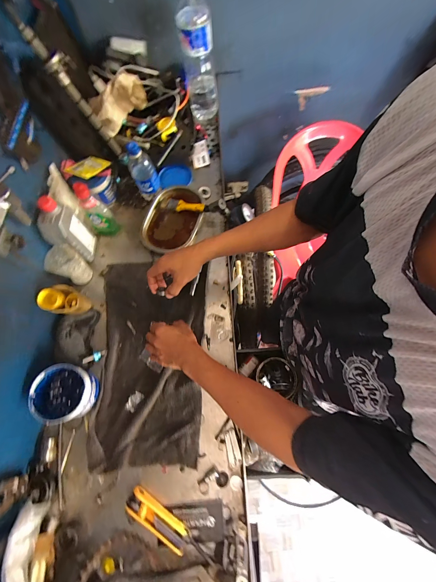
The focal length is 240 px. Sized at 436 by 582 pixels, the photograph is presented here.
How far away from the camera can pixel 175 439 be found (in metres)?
0.50

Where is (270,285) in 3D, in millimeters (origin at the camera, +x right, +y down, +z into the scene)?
(191, -20, 872)

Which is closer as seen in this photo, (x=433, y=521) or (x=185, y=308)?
(x=433, y=521)

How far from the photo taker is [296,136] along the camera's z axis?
877mm

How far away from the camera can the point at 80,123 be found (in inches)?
24.51

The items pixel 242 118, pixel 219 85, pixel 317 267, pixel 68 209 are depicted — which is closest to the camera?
pixel 317 267

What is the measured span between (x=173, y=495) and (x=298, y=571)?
108.9 centimetres

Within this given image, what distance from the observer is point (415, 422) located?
19.1cm

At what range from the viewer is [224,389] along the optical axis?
1.297ft

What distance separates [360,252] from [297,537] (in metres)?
1.46

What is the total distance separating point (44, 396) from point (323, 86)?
4.345ft

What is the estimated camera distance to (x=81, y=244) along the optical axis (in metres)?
0.60

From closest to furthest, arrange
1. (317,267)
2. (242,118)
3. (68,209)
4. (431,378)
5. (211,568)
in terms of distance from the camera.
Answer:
(431,378), (317,267), (211,568), (68,209), (242,118)

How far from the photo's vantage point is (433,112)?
0.20m

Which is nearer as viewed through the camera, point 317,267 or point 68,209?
point 317,267

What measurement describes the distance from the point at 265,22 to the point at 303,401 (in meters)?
0.99

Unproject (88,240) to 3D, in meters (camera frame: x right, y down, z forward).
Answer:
(-0.352, -0.136, 0.654)

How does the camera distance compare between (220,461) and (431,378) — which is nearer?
(431,378)

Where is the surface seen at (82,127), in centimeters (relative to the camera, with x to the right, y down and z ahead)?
(-35.2, -42.5, 62.6)

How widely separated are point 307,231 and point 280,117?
84.9 cm

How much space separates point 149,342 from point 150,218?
1.200 ft

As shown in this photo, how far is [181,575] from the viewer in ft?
1.37

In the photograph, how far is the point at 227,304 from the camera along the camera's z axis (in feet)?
1.98
